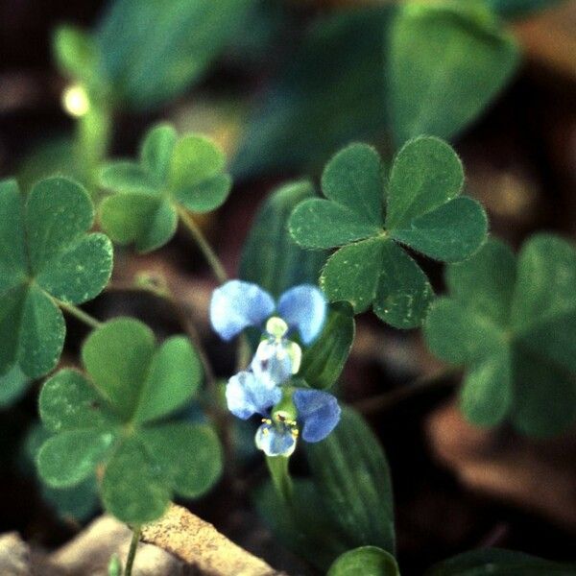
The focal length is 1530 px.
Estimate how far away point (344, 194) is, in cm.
16.9
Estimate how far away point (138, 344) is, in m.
0.177
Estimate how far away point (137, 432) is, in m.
0.175
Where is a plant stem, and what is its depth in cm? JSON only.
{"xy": [204, 246], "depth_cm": 18.5}
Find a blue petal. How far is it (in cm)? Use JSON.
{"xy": [239, 307], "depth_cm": 16.2}
